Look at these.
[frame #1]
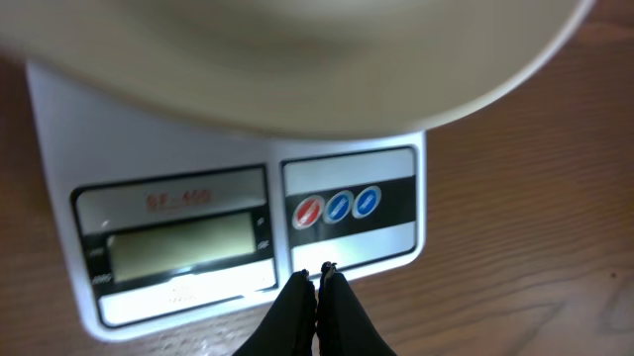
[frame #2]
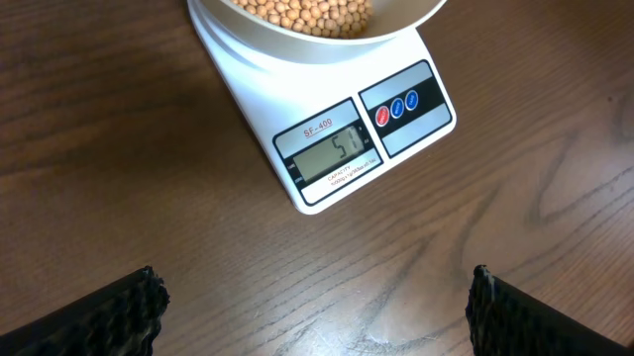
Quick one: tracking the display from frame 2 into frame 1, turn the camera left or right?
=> left
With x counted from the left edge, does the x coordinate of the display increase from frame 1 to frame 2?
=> yes
